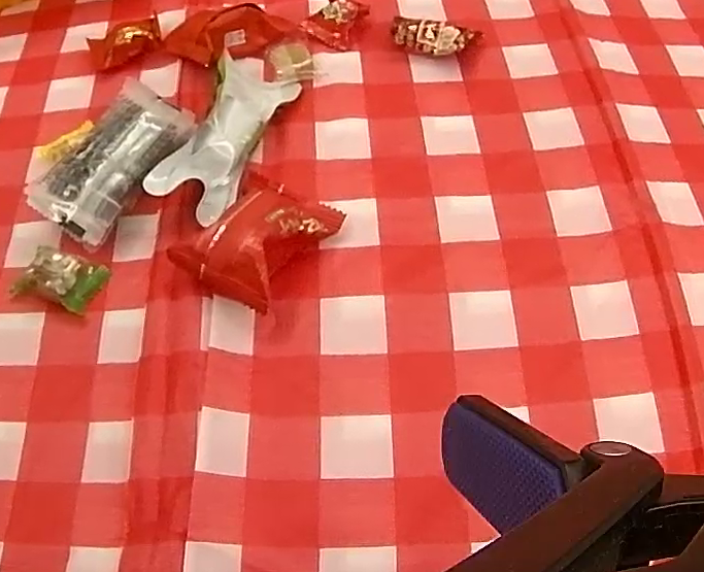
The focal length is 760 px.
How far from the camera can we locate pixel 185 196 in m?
0.37

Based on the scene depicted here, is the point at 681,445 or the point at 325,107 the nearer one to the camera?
the point at 681,445

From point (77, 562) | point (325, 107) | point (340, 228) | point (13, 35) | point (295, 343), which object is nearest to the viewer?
point (77, 562)

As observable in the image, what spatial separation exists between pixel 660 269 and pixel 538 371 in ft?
0.27

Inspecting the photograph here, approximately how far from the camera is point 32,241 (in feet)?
1.18

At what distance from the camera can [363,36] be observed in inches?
17.35

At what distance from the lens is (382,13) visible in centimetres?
45.4

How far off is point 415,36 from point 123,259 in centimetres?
20.6

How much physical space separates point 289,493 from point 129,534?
2.48 inches

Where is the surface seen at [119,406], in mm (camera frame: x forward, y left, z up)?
(310, 96, -52)

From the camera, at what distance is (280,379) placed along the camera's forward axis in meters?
0.32

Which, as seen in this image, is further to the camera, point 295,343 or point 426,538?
point 295,343

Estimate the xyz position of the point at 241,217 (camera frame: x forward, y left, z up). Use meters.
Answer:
(0.326, 0.047, 0.029)

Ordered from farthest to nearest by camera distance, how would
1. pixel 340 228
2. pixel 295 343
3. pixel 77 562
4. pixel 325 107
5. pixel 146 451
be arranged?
pixel 325 107, pixel 340 228, pixel 295 343, pixel 146 451, pixel 77 562

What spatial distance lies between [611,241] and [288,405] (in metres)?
0.17

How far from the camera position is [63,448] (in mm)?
299

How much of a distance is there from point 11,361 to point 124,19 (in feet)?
0.82

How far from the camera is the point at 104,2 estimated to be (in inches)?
18.57

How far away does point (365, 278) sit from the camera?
34.4cm

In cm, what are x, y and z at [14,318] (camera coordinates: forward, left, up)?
(33.3, 15.5, -1.7)

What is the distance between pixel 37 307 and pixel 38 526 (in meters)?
0.11

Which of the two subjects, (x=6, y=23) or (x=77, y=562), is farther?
(x=6, y=23)

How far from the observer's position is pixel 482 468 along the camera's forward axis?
4.96 inches
